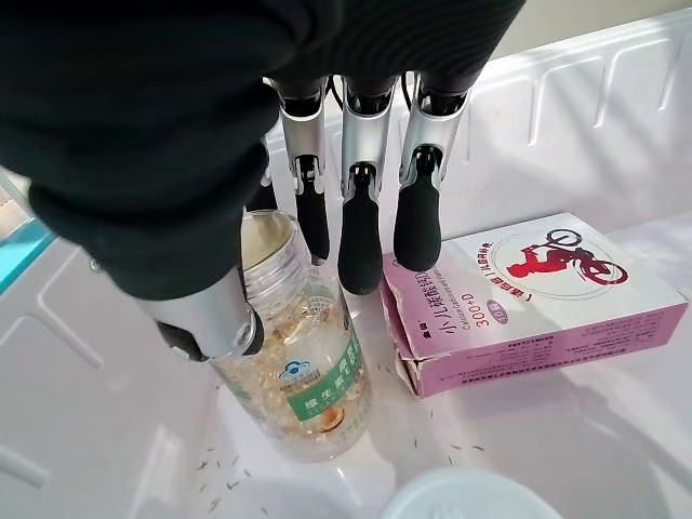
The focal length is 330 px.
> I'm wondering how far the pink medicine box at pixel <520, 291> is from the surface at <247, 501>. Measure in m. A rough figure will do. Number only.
0.14
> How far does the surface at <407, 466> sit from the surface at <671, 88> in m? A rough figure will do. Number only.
0.21
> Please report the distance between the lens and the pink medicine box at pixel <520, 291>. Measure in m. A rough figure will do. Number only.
0.15
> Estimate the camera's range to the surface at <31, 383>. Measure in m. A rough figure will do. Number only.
0.09
